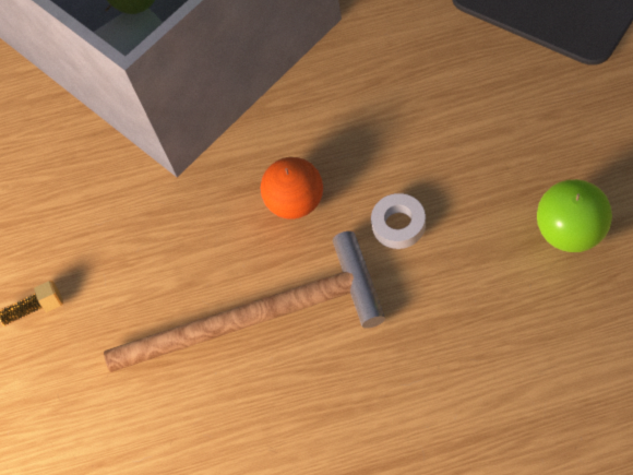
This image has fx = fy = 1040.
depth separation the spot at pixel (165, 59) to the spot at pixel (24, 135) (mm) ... 211
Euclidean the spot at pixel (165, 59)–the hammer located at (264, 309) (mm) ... 289
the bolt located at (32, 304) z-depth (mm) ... 1186
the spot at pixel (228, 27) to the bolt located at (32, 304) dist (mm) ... 381
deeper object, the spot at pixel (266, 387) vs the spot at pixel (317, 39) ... spot at pixel (317, 39)
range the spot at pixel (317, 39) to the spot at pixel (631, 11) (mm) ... 394
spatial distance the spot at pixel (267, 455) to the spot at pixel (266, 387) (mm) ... 75
